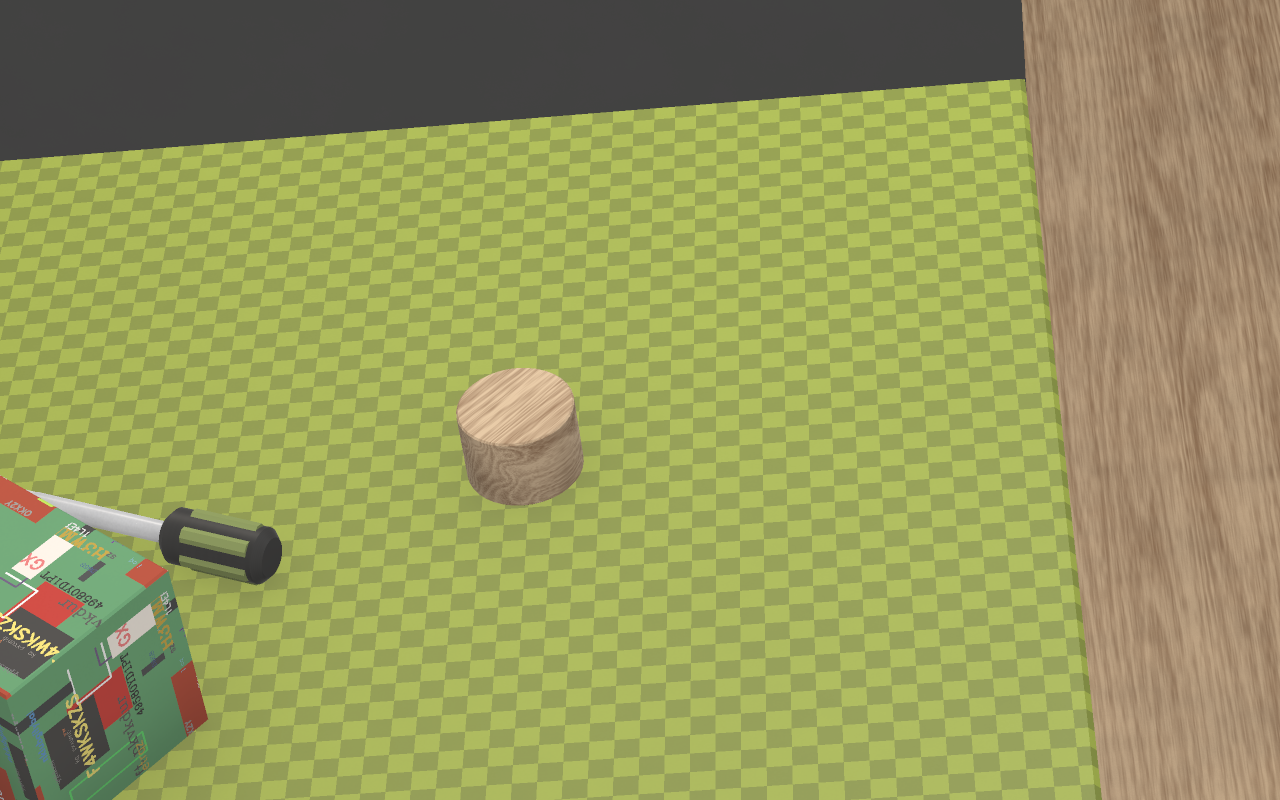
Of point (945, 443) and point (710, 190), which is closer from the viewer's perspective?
point (945, 443)

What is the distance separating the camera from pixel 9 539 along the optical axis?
3.871 ft

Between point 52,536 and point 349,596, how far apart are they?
0.373 feet

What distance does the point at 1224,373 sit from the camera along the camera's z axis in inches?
100.02

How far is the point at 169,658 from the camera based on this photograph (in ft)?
3.86

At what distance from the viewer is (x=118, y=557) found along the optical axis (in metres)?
1.17

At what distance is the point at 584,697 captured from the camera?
3.918ft

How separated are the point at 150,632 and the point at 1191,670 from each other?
4.173ft

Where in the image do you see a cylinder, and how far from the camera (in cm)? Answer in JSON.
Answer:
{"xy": [520, 436], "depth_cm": 125.2}

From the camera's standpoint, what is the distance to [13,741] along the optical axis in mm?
1140

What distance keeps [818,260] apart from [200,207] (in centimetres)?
24.7

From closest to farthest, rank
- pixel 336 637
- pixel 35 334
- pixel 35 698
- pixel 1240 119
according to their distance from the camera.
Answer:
pixel 35 698 < pixel 336 637 < pixel 35 334 < pixel 1240 119

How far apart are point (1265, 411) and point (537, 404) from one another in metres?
1.33

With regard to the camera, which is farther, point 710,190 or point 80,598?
point 710,190

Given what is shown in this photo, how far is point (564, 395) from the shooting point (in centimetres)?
126.6

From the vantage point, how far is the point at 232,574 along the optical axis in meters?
1.24

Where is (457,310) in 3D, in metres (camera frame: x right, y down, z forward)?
(-0.068, -0.033, 1.354)

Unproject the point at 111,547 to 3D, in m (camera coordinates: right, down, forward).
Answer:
(-0.169, 0.047, 1.171)
